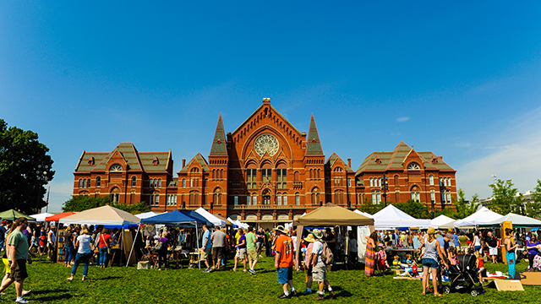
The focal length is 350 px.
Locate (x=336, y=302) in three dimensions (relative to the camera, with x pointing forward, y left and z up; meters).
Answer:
(9.80, -1.85, -4.25)

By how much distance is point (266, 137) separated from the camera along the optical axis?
62.5 meters

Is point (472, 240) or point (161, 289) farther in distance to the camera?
point (472, 240)

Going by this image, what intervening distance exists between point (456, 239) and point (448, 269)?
360 inches

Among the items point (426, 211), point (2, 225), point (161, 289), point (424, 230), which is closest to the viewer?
point (161, 289)

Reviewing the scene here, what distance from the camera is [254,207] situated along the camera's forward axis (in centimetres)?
5862

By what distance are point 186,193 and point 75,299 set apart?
167 feet

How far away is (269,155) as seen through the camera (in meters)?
61.5

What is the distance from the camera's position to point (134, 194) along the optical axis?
195 feet

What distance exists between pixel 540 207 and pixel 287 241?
45329mm

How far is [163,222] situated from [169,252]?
2.13 m

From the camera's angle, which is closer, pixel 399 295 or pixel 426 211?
pixel 399 295

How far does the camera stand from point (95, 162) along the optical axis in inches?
2504

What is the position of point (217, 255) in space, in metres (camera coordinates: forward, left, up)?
(17.05, 2.59, -5.07)

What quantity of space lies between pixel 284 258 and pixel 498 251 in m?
17.6

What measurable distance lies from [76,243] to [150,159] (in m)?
52.3

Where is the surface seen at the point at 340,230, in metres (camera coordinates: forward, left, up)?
(21.45, -4.30, -4.82)

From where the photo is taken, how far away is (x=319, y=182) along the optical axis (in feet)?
194

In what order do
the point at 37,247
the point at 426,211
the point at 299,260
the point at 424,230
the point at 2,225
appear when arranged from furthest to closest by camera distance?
the point at 426,211, the point at 424,230, the point at 37,247, the point at 2,225, the point at 299,260

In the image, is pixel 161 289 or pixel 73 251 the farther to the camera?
pixel 73 251

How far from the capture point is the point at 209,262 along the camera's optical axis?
17.9 meters

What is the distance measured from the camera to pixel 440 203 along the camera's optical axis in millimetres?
59062

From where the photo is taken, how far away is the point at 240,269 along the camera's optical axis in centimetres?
1719
